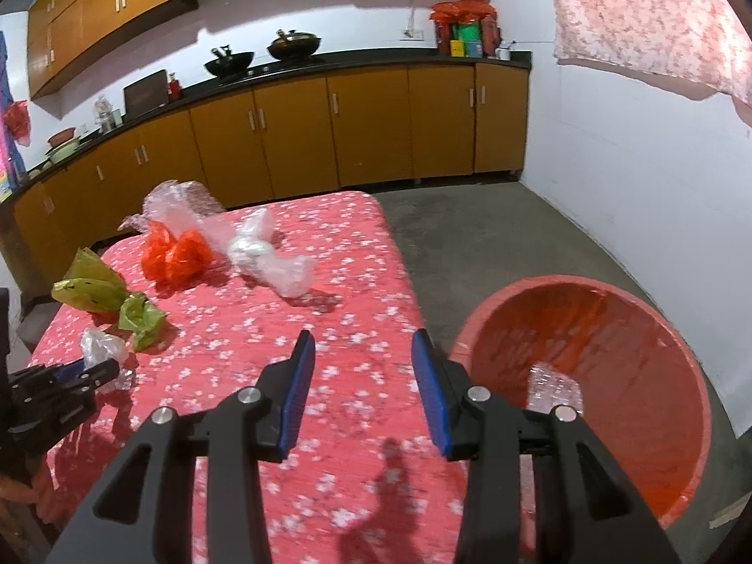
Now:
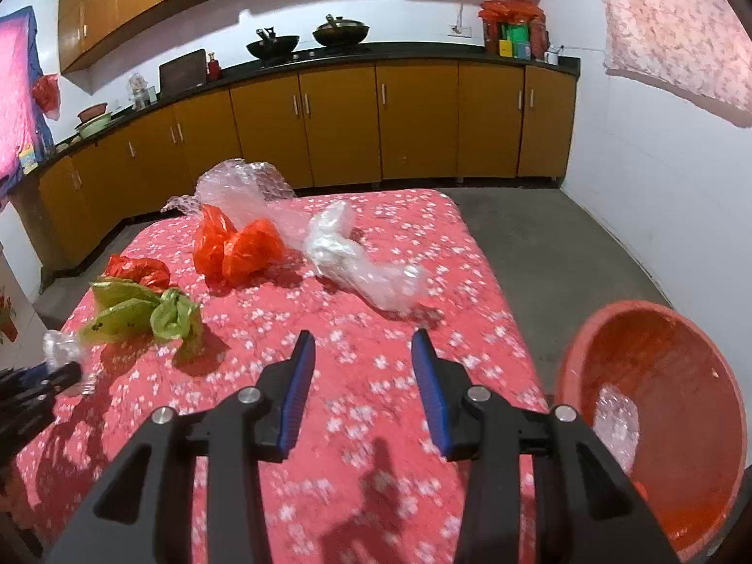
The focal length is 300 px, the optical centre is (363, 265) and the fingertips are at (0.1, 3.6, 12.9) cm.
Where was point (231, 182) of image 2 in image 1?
[169, 200]
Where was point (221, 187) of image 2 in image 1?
[163, 205]
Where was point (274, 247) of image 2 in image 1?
[202, 252]
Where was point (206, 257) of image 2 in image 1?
[152, 265]
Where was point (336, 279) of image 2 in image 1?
[253, 275]
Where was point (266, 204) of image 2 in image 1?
[202, 216]
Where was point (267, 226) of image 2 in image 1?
[195, 235]
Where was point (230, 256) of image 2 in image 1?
[170, 263]
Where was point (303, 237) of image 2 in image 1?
[228, 242]
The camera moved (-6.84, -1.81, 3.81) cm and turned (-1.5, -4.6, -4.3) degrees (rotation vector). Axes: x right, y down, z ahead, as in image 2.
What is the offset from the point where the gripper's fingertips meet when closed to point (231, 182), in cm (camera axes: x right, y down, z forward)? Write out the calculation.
In image 1: (169, 200)
Lens distortion: too large to triangulate
Estimated depth: about 27.4 cm
Right of the camera: about -13.4 cm
Down from the camera: about -8.4 cm
Offset = (right, down, depth) - fingertips = (-13.4, -8.4, 27.4) - (0.1, 3.6, 12.9) = (-13.5, -12.0, 14.5) cm
Between the fingers? no
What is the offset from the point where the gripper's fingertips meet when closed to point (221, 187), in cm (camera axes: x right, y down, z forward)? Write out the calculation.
In image 1: (163, 205)
Lens distortion: too large to triangulate
Estimated depth: about 28.5 cm
Right of the camera: about -15.1 cm
Down from the camera: about -8.3 cm
Offset = (right, down, depth) - fingertips = (-15.1, -8.3, 28.5) - (0.1, 3.6, 12.9) = (-15.2, -11.9, 15.6) cm
Between the fingers? no
